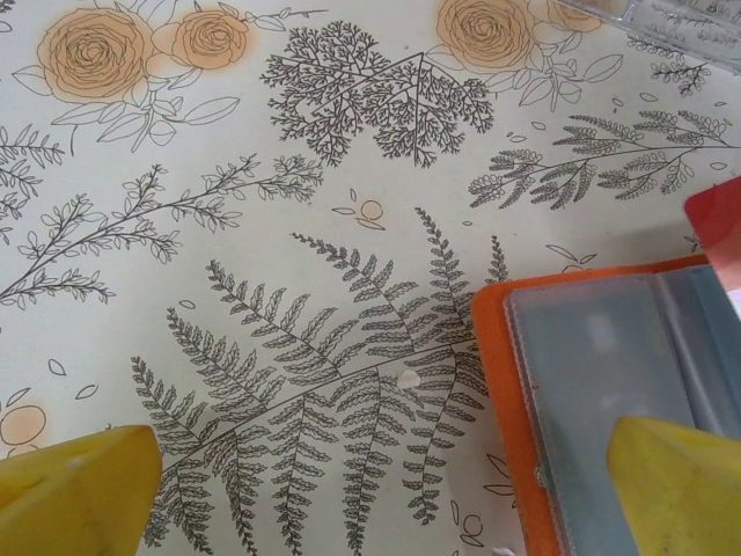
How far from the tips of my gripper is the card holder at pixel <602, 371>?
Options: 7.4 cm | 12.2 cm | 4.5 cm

7.4 cm

